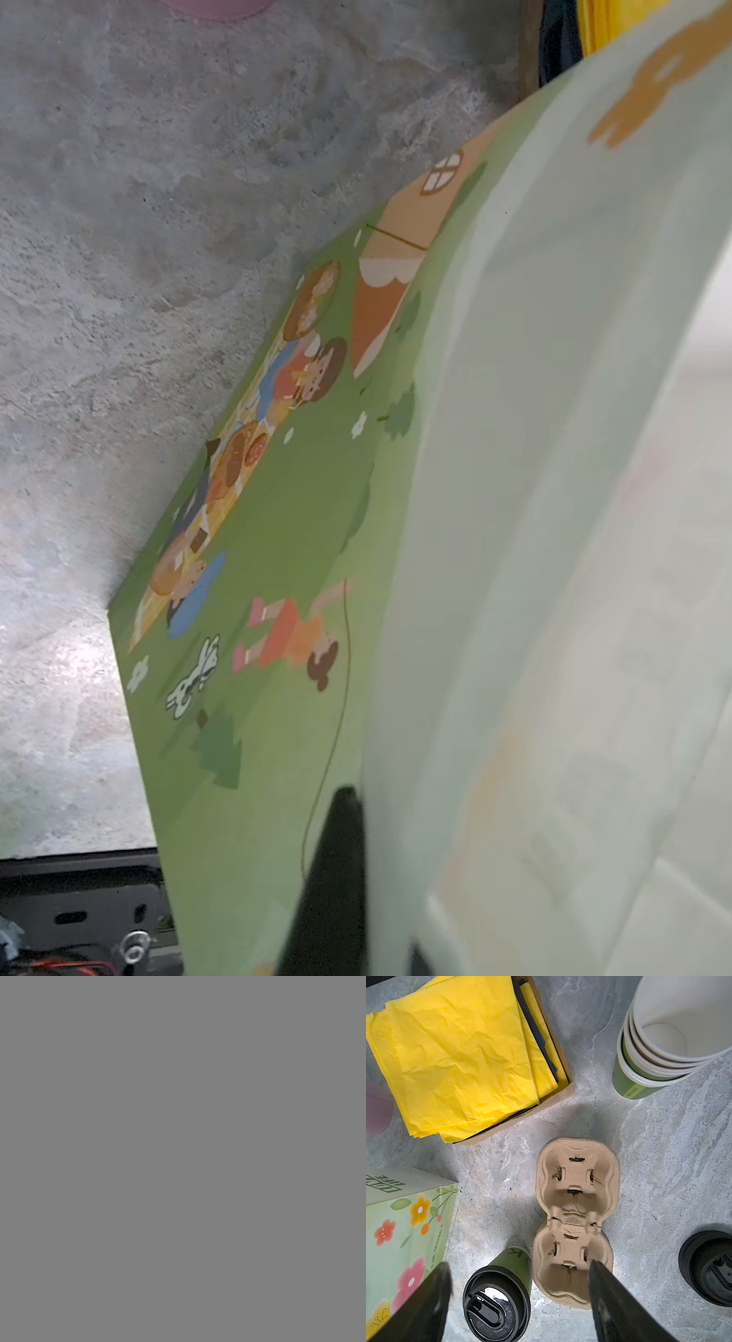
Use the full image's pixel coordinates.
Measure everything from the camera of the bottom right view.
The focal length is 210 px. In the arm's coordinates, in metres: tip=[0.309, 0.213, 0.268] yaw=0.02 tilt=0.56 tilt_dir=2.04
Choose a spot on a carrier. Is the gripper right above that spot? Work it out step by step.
Carrier: at (572, 1223)
Spot straight below the gripper: (555, 1197)
Gap right in the image ~ 0.024 m
Gap up in the image ~ -0.029 m
Image right, in the arm's axes = (cos(yaw), sin(yaw)) = (cos(0.02), sin(0.02)) = (1.000, 0.020)
Image up, in the arm's axes = (-sin(yaw), cos(yaw)) = (-0.020, 1.000)
Move = gap right * image right + gap up * image up = 0.024 * (1.000, 0.020) + (-0.029) * (-0.020, 1.000) = (0.025, -0.029) m
Goal = tip + move = (0.309, 0.213) + (0.025, -0.029) = (0.334, 0.184) m
Distance to move = sqrt(0.025**2 + (-0.029)**2) = 0.038 m
Lined up (within 0.02 m)? 0.038 >= 0.02, so no
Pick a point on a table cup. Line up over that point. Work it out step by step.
Table cup: at (496, 1302)
Spot straight below the gripper: (555, 1197)
Gap right in the image ~ -0.064 m
Gap up in the image ~ -0.108 m
Image right, in the arm's axes = (cos(yaw), sin(yaw)) = (cos(0.02), sin(0.02)) = (1.000, 0.020)
Image up, in the arm's axes = (-sin(yaw), cos(yaw)) = (-0.020, 1.000)
Move = gap right * image right + gap up * image up = -0.064 * (1.000, 0.020) + (-0.108) * (-0.020, 1.000) = (-0.062, -0.109) m
Goal = tip + move = (0.309, 0.213) + (-0.062, -0.109) = (0.247, 0.104) m
Distance to move = sqrt((-0.062)**2 + (-0.109)**2) = 0.125 m
Already lined up (within 0.02 m)? 0.125 >= 0.02, so no
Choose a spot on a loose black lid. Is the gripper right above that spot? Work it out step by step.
Loose black lid: at (721, 1269)
Spot straight below the gripper: (555, 1197)
Gap right in the image ~ 0.210 m
Gap up in the image ~ -0.083 m
Image right, in the arm's axes = (cos(yaw), sin(yaw)) = (cos(0.02), sin(0.02)) = (1.000, 0.020)
Image up, in the arm's axes = (-sin(yaw), cos(yaw)) = (-0.020, 1.000)
Move = gap right * image right + gap up * image up = 0.210 * (1.000, 0.020) + (-0.083) * (-0.020, 1.000) = (0.212, -0.079) m
Goal = tip + move = (0.309, 0.213) + (0.212, -0.079) = (0.521, 0.134) m
Distance to move = sqrt(0.212**2 + (-0.079)**2) = 0.226 m
Lined up (within 0.02 m)? 0.226 >= 0.02, so no
